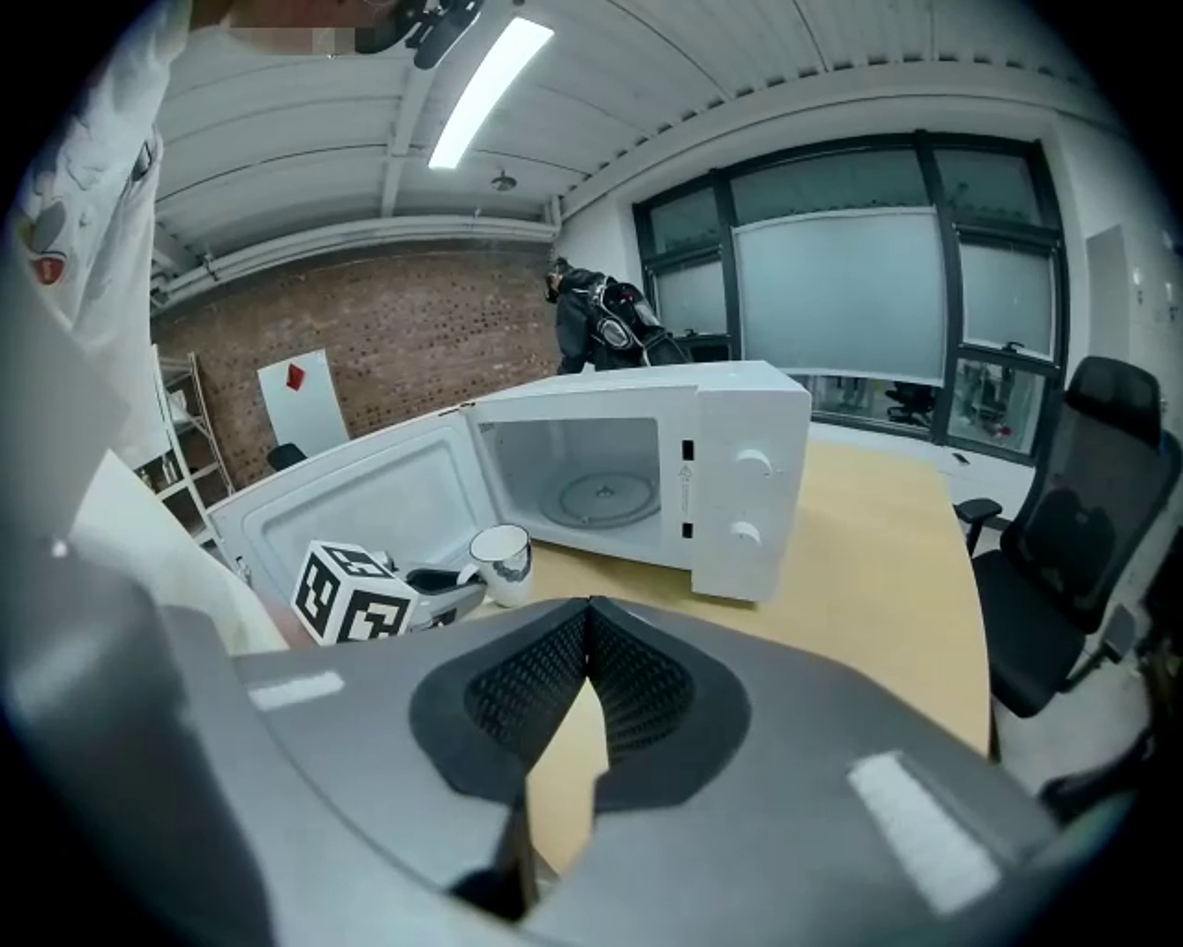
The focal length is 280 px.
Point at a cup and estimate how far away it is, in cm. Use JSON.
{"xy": [511, 570], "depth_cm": 32.3}
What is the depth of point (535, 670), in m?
0.074
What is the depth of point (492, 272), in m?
2.622
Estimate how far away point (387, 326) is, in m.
2.167
